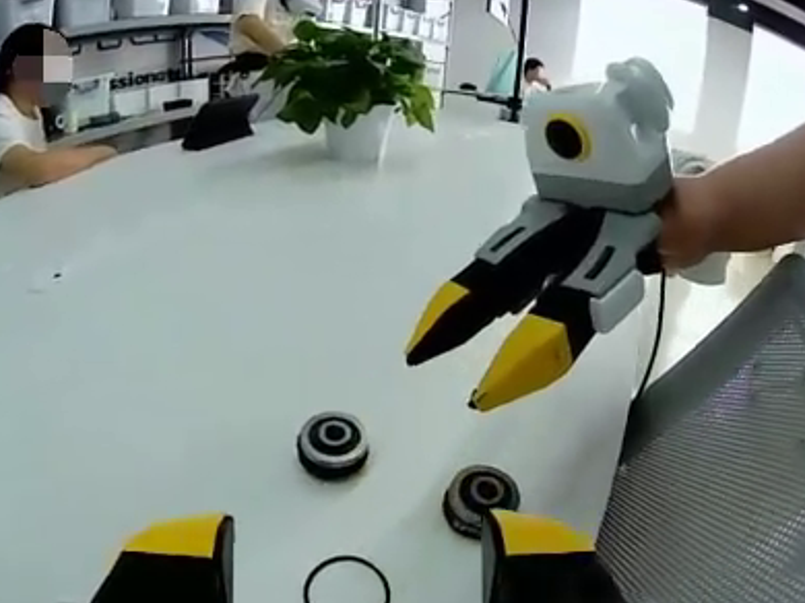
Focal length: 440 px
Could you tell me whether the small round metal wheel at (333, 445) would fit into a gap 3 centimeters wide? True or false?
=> false
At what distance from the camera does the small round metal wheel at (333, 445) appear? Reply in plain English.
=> The distance from the camera to the small round metal wheel at (333, 445) is 24.8 centimeters.
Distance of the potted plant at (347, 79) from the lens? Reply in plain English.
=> The estimated depth of the potted plant at (347, 79) from the camera is 73.6 centimeters.
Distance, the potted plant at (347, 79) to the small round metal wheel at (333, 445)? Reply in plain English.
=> The 3D distance between the potted plant at (347, 79) and the small round metal wheel at (333, 445) comes to 72.0 centimeters.
